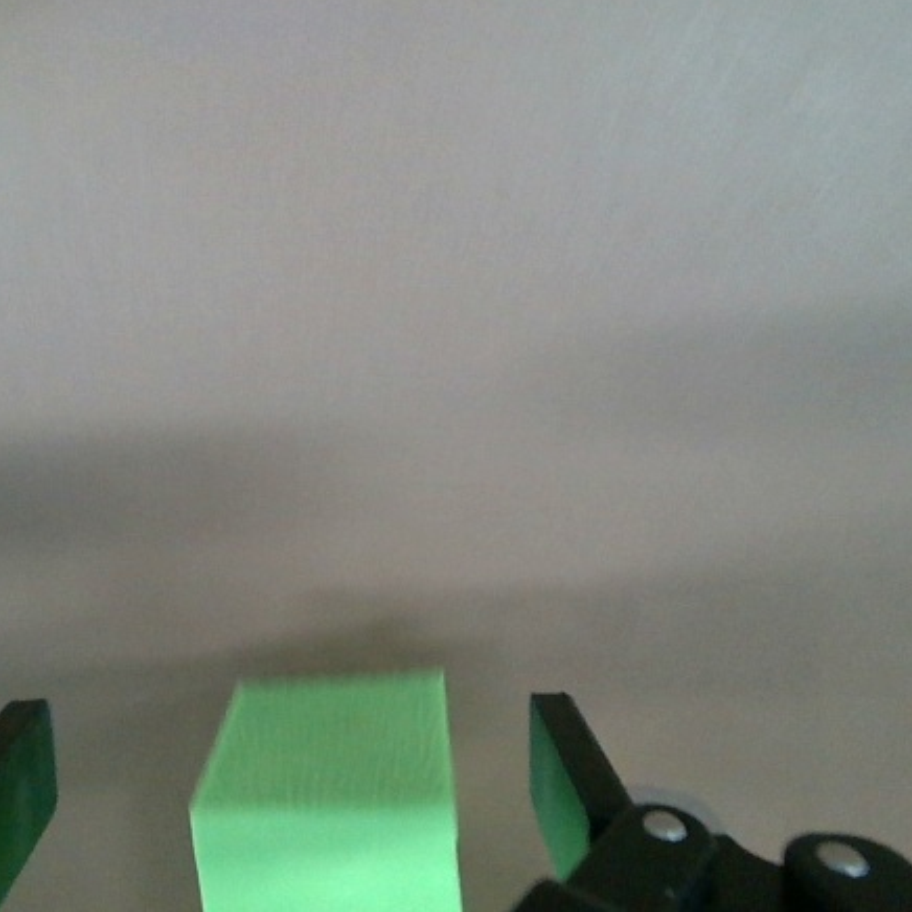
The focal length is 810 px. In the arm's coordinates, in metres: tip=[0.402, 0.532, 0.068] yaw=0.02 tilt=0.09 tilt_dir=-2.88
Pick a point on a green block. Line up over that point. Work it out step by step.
Green block: pixel (323, 812)
Spot straight below the gripper: (331, 584)
Gap right in the image ≈ 0.004 m
Gap up in the image ≈ -0.027 m
Image right, in the arm's axes = (cos(yaw), sin(yaw)) = (cos(0.02), sin(0.02)) = (1.000, 0.020)
Image up, in the arm's axes = (-sin(yaw), cos(yaw)) = (-0.020, 1.000)
Move = gap right × image right + gap up × image up = 0.004 × (1.000, 0.020) + (-0.027) × (-0.020, 1.000) = (0.005, -0.027) m
Target = tip + move = (0.402, 0.532) + (0.005, -0.027) = (0.407, 0.505) m
Length of the move = √(0.005² + (-0.027)²) = 0.027 m
Already lined up (within 0.02 m)? 0.027 ≥ 0.02, so no
